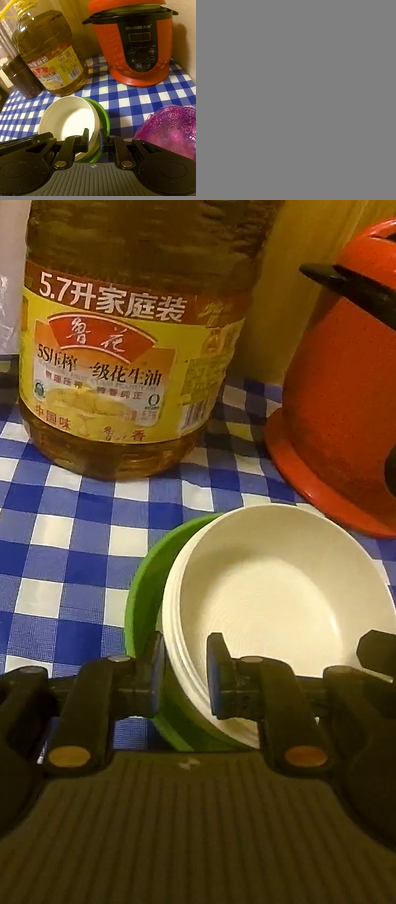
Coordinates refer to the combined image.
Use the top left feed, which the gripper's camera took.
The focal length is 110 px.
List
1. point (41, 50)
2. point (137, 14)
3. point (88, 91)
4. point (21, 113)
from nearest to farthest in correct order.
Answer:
point (137, 14) < point (41, 50) < point (88, 91) < point (21, 113)

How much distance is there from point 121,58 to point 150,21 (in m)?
0.112

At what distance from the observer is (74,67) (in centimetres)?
31.7

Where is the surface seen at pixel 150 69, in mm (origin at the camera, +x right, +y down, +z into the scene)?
(125, -69, 241)

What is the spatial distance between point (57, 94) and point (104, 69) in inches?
7.42

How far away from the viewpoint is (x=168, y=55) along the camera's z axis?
23.2cm

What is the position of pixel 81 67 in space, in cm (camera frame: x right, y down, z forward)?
(-5.1, -9.6, 33.9)

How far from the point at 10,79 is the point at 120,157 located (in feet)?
1.597

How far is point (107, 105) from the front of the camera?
0.972 ft

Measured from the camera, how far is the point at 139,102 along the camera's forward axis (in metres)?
0.272

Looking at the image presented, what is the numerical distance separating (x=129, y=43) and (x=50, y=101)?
31.3 cm

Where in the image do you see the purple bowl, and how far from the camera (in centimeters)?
(181, 135), 17.0 centimeters

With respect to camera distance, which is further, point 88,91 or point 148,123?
point 88,91

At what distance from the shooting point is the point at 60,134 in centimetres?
19.8

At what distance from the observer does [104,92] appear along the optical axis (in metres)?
0.330

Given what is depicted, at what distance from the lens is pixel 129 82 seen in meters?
0.308

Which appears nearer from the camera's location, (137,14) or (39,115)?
(137,14)

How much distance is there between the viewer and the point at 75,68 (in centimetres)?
32.2
